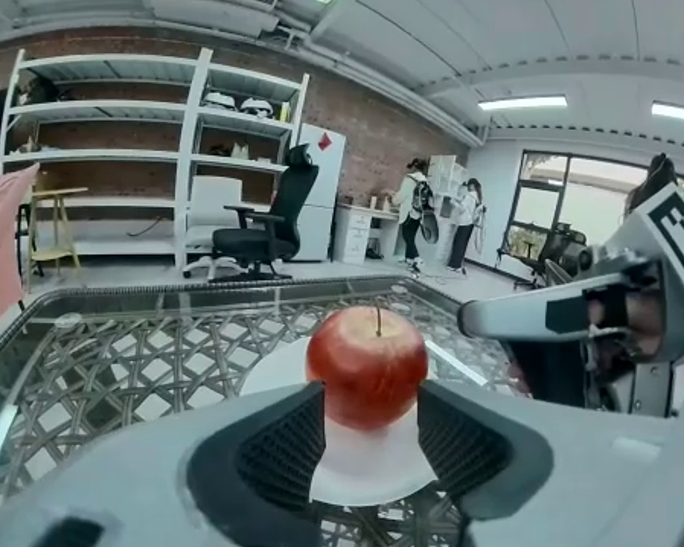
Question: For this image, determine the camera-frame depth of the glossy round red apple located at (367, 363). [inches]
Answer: Roughly 4.8 inches

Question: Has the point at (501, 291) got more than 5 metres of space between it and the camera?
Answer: Nope

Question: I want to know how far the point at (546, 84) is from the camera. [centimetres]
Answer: Roughly 171.5 centimetres

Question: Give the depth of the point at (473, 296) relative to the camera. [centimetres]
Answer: Roughly 255.9 centimetres

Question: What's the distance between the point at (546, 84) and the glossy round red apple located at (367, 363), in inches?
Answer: Roughly 152.5 inches

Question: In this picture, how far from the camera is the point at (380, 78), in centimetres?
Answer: Roughly 241.3 centimetres

